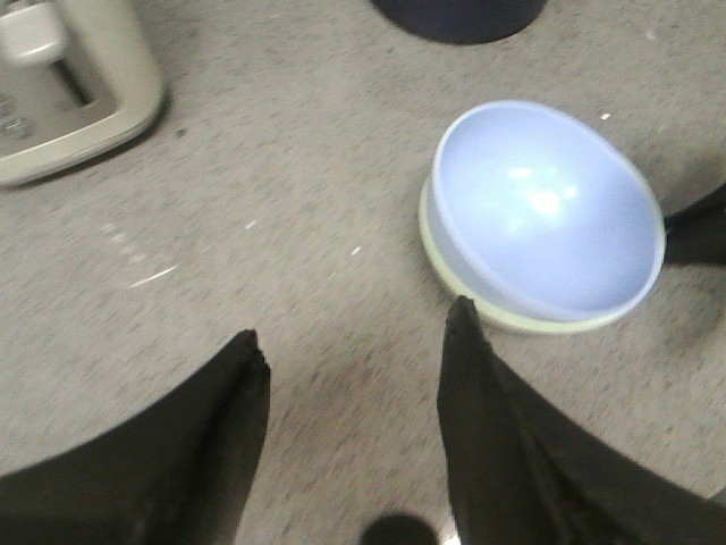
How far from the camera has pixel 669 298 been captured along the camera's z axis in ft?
1.16

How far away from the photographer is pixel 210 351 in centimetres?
33.2

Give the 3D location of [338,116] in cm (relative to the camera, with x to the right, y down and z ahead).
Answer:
(-1.8, -9.6, 40.6)

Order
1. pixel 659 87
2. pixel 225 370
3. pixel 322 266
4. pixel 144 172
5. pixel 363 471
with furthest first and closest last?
pixel 659 87 > pixel 144 172 > pixel 322 266 > pixel 363 471 > pixel 225 370

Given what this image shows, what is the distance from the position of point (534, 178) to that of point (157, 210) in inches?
9.55

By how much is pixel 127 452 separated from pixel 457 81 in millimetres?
398

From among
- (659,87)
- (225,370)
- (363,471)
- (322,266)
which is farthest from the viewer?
(659,87)

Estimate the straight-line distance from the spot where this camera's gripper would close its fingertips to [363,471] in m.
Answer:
0.21

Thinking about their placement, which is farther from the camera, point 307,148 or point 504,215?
point 307,148

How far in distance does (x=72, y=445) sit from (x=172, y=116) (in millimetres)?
223

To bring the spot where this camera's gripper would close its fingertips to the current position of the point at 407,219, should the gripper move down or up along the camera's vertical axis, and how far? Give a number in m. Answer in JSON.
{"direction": "up", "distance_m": 0.053}

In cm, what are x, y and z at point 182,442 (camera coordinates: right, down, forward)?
(-2.2, 2.4, 7.0)

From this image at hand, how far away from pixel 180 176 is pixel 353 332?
16.0 centimetres

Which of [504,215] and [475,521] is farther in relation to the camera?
[504,215]

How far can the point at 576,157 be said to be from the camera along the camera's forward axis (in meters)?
0.33

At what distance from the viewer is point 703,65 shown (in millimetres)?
434

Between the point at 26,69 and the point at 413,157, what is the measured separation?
0.23 m

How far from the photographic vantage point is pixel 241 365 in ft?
0.31

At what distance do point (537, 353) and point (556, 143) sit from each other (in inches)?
4.92

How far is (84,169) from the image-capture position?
381 millimetres

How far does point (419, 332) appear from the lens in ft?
1.11

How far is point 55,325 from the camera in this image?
33.7cm

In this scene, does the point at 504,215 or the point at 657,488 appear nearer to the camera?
the point at 657,488

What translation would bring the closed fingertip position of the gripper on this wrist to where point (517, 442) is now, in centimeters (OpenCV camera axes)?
(2.1, -0.7, -4.0)

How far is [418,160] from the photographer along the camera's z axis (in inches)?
15.42

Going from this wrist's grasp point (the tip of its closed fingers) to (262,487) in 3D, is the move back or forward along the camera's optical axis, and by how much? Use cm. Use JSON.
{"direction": "forward", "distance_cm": 18.6}

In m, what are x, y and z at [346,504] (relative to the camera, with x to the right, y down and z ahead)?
(-0.009, 0.136, 0.300)
